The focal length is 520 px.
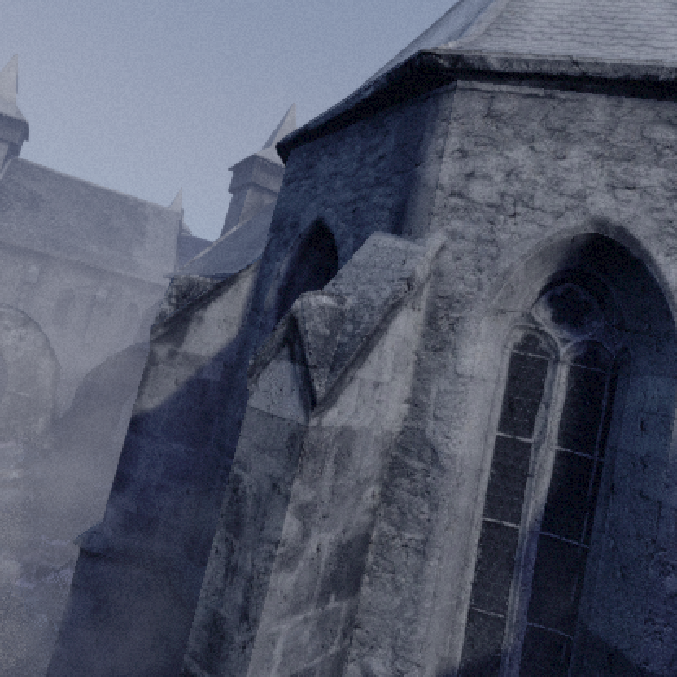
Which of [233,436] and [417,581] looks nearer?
[417,581]

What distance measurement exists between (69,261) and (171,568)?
32303 mm

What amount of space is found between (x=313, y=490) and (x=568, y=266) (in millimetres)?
2638

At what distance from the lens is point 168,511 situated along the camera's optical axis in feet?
20.3

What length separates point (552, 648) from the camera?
4.24 m

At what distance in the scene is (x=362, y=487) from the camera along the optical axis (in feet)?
12.5

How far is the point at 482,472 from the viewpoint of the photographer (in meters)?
4.27

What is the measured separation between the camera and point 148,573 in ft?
20.0

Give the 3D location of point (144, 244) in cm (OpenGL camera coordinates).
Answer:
(-1432, 694, -3672)

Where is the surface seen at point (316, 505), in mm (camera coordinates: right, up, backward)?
(-151, -1022, -3387)

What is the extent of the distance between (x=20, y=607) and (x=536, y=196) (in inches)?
360

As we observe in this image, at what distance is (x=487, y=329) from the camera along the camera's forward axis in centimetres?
405

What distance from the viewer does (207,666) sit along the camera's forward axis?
3278 mm

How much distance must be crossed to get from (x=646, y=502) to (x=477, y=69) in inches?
133

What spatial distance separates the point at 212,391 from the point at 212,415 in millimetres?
285

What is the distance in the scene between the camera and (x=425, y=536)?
3.97 metres

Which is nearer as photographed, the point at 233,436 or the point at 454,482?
the point at 454,482

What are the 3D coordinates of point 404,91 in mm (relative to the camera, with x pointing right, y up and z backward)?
(581, 2206, -4477)

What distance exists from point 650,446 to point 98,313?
1359 inches

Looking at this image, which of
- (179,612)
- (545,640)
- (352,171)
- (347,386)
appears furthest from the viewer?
(179,612)

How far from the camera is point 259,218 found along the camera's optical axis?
1094 inches

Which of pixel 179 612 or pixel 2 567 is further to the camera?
pixel 2 567

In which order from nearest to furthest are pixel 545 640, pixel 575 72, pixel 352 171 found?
pixel 575 72
pixel 545 640
pixel 352 171
